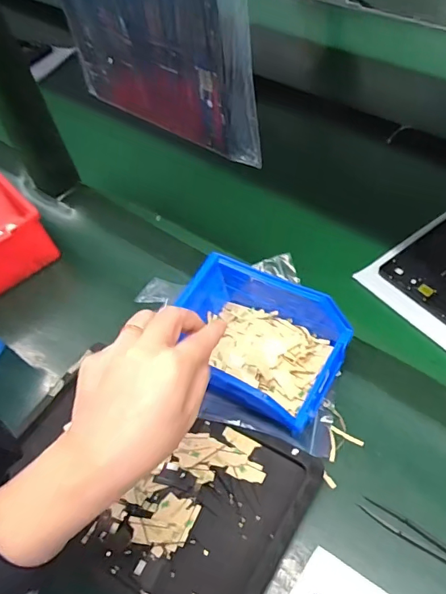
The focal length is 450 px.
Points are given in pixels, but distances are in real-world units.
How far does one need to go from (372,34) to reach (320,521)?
976 millimetres

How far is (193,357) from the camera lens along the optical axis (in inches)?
10.94

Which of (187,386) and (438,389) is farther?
(438,389)

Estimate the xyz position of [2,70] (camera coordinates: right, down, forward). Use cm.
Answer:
(-22.0, -22.6, 53.4)

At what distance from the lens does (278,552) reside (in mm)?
302

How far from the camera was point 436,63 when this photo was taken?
891 mm

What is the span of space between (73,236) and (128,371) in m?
0.395

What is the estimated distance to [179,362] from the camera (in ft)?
0.871

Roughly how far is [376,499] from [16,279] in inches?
18.47

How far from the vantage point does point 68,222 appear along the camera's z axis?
638 mm

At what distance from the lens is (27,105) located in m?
0.578

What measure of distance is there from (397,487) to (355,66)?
0.926 metres

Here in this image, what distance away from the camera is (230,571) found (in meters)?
0.304

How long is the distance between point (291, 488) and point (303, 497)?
1.1cm

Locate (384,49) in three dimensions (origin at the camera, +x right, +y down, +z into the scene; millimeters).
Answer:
(339, -492, 949)

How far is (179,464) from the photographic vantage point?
0.362 m

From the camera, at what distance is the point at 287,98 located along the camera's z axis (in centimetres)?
77.5

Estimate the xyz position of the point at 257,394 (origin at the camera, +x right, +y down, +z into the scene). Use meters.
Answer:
(0.029, 0.080, 0.349)

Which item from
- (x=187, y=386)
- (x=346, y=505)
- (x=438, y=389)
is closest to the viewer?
(x=187, y=386)

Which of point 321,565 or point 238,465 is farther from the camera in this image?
point 238,465

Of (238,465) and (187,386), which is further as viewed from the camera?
(238,465)

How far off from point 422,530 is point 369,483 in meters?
0.051

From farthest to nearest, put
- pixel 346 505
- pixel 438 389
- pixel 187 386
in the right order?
pixel 438 389, pixel 346 505, pixel 187 386
